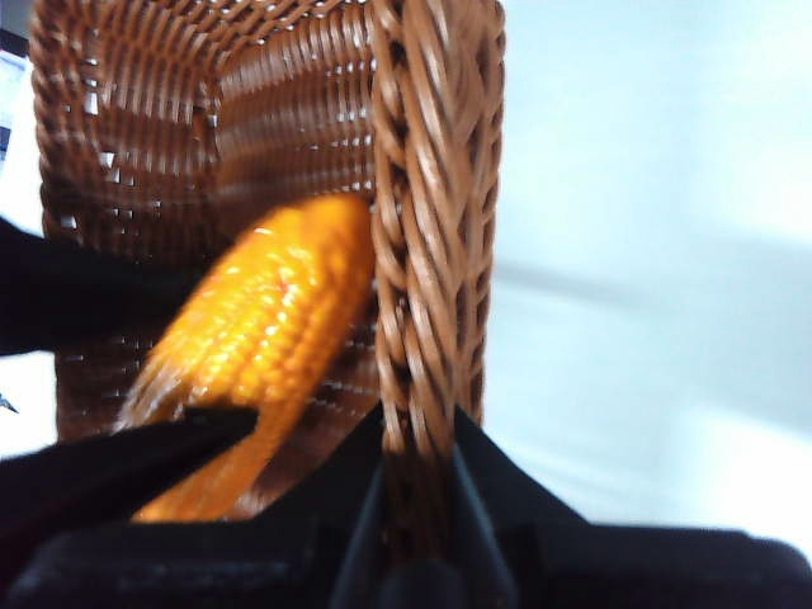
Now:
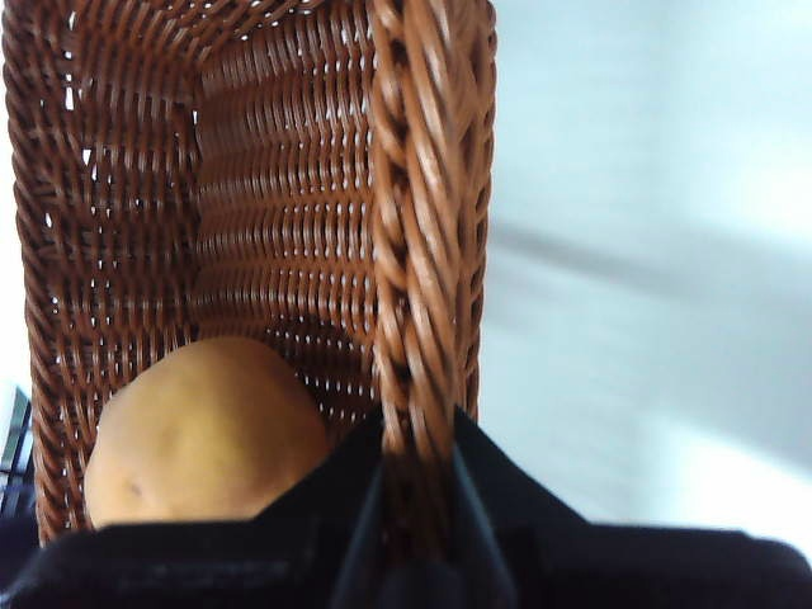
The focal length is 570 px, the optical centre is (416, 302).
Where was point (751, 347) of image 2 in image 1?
[674, 355]
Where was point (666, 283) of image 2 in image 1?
[605, 310]
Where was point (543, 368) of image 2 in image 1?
[516, 389]
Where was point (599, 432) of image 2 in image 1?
[564, 438]
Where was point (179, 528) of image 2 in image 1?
on the gripper
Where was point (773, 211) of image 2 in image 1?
[679, 246]
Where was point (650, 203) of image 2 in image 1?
[587, 247]
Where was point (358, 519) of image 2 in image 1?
on the gripper
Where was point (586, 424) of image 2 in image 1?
[553, 433]
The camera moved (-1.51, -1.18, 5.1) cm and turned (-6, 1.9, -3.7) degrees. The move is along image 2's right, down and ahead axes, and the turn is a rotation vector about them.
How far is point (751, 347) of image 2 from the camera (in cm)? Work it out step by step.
Same point in image 1: (674, 355)
Lens distortion: small
With the camera's turn undone = (674, 355) rotated by (6, -1.9, 3.7) degrees = (648, 310)
Disparity in x = 648 - 751 = -103 px
Pixels from centre = 648 - 416 = 232 px
Depth = (focal length * move right - pixels from centre * move ahead) / disparity = (570 * (-1.51) - 232 * 5.1) / (-103) = (-860.7 - 1183.2) / (-103) = -2043.9 / (-103) = 19.8 cm
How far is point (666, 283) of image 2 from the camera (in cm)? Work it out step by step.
Same point in image 1: (605, 310)
Lens distortion: small
With the camera's turn undone = (605, 310) rotated by (6, -1.9, 3.7) degrees = (586, 262)
Disparity in x = 586 - 666 = -80 px
Pixels from centre = 586 - 416 = 170 px
Depth = (focal length * move right - pixels from centre * move ahead) / disparity = (570 * (-1.51) - 170 * 5.1) / (-80) = (-860.7 - 867) / (-80) = -1727.7 / (-80) = 21.6 cm
